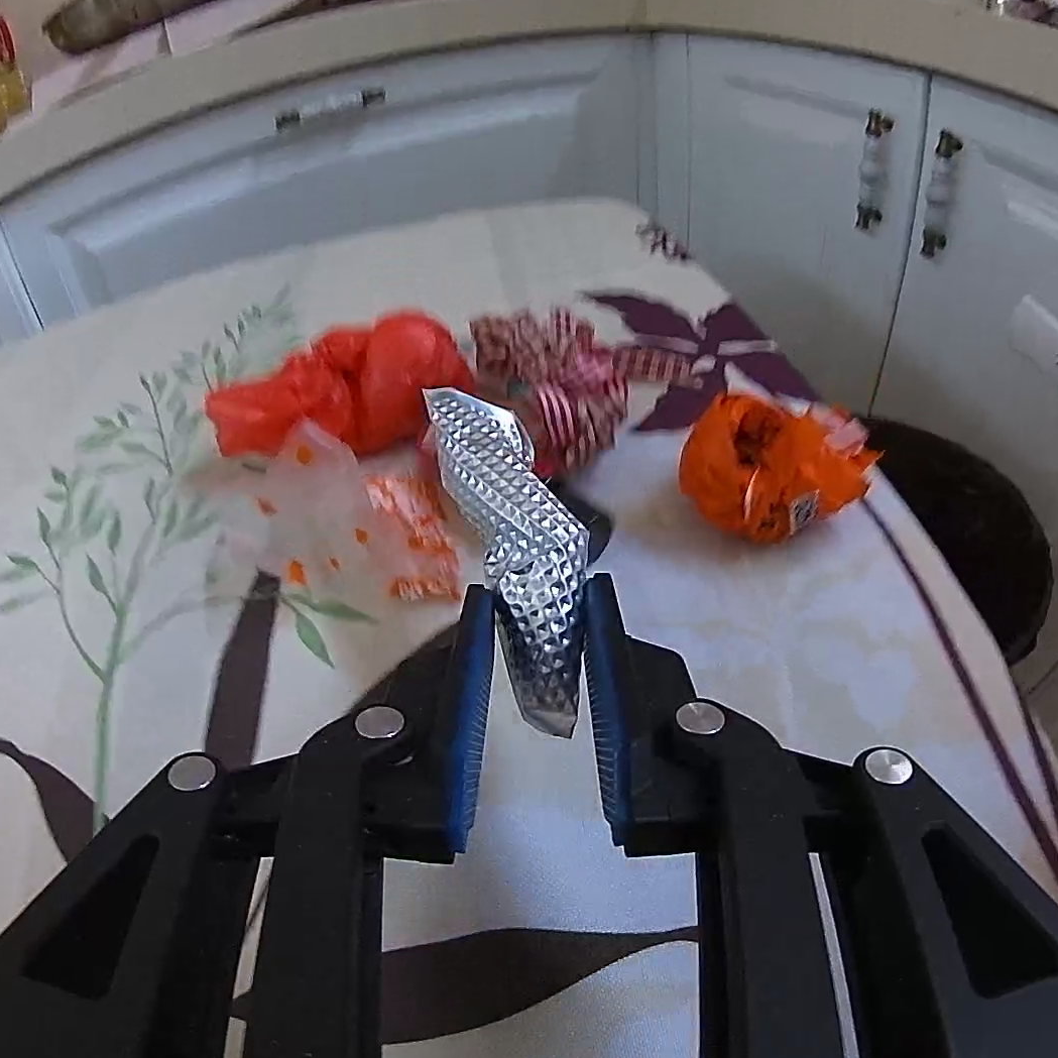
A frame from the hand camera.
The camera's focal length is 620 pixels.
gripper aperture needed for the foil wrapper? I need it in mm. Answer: approx. 22 mm
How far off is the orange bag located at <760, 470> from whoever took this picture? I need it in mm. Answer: approx. 166 mm
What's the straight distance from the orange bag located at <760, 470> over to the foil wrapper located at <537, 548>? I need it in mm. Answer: approx. 77 mm
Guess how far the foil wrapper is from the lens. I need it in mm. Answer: approx. 124 mm
